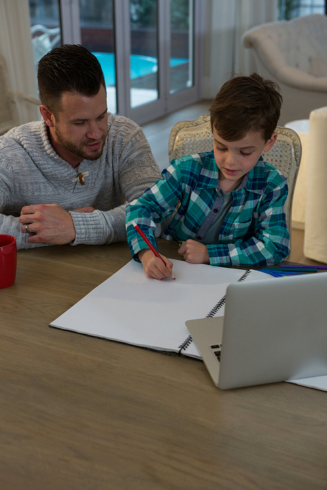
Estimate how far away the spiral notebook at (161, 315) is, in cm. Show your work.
Endpoints: (50, 324), (272, 278)
Actual span ~ 40.2 cm
Span in the image = sqrt((272 - 50)**2 + (324 - 278)**2) = 227 px
Focal length ~ 470 px
Depth = focal length * actual span / span in the image = 470 * 40.2 / 227 = 83.2 cm
